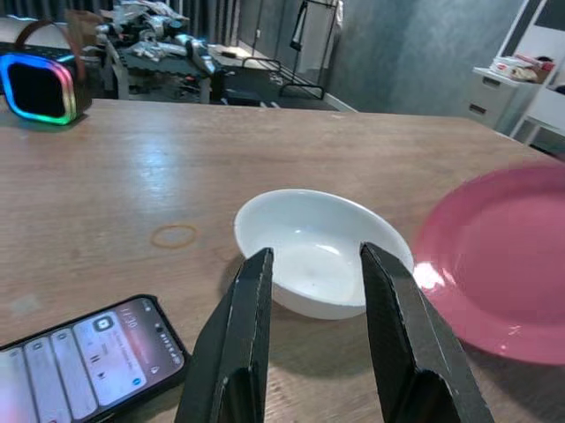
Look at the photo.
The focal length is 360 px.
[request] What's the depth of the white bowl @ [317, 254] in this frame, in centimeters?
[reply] about 33 centimeters
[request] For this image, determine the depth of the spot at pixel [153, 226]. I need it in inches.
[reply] about 13 inches
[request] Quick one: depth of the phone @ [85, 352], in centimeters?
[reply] about 20 centimeters
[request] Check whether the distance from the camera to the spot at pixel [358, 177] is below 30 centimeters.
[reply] no
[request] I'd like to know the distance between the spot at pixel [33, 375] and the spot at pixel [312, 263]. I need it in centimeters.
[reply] about 21 centimeters
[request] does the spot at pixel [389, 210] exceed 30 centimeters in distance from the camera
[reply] yes
